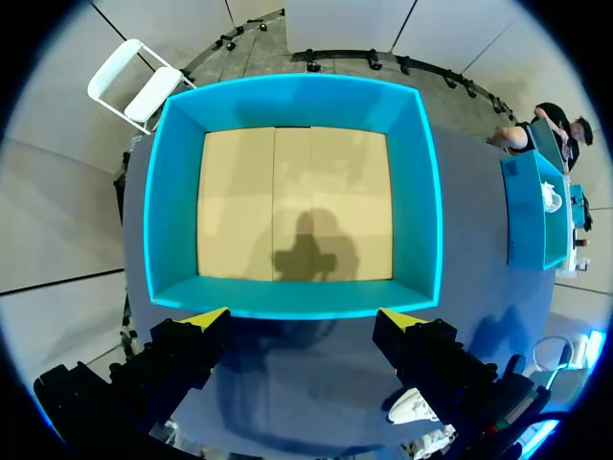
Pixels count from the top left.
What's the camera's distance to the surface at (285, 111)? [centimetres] 29.0 cm.
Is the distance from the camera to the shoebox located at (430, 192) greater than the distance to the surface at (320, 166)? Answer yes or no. No.
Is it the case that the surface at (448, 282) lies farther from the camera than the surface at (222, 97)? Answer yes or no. Yes.
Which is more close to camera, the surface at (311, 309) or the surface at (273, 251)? The surface at (311, 309).
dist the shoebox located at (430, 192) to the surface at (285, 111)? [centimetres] 25.3 cm.
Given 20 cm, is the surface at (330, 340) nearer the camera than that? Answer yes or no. No.
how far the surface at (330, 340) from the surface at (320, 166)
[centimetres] 32.0 cm.
